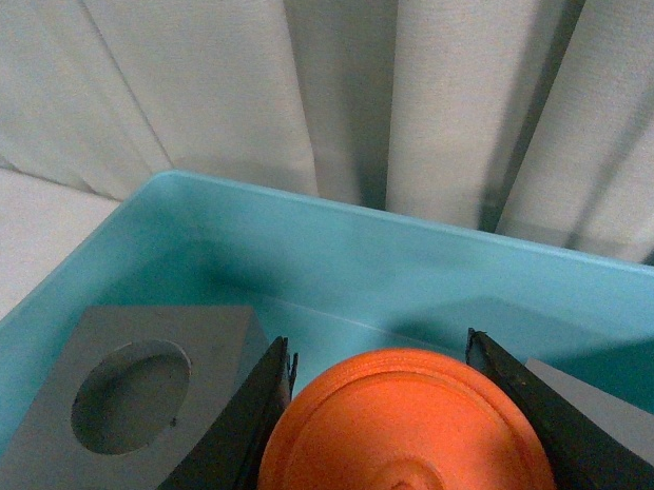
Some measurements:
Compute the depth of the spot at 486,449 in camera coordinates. 0.067 meters
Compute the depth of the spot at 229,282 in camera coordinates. 0.322 meters
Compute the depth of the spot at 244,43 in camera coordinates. 0.205 meters
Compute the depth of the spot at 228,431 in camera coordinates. 0.068 meters
